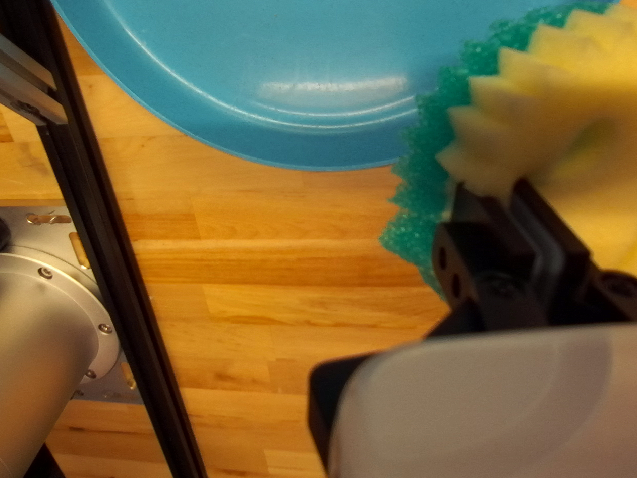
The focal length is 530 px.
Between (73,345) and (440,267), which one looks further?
(73,345)

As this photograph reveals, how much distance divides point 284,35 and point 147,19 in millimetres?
66

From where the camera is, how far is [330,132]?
26.6cm

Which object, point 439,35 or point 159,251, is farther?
point 159,251

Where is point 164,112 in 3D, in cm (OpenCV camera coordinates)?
(-7.5, -6.1, 25.3)

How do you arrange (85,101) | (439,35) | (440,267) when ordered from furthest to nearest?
(85,101) > (439,35) > (440,267)

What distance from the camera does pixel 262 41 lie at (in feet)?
0.817

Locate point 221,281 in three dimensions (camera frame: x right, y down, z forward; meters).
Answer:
(-0.063, 0.027, 0.343)

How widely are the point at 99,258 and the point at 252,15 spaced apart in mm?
172

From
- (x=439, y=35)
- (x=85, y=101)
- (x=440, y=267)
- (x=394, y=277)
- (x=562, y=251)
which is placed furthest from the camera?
(x=394, y=277)

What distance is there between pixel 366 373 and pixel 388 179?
219 millimetres

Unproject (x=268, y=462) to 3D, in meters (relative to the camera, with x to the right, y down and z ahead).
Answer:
(-0.043, 0.187, 0.453)

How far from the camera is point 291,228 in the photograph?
31.3cm

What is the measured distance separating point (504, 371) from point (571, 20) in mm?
119

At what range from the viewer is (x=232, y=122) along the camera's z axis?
26.5cm

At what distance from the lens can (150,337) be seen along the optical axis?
1.211 feet

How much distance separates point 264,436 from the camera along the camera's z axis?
0.433m

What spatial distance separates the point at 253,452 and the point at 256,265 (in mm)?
199

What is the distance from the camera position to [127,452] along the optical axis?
47.4cm

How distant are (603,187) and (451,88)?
0.180 ft

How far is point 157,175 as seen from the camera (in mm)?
302

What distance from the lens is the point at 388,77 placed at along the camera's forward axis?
0.830 feet
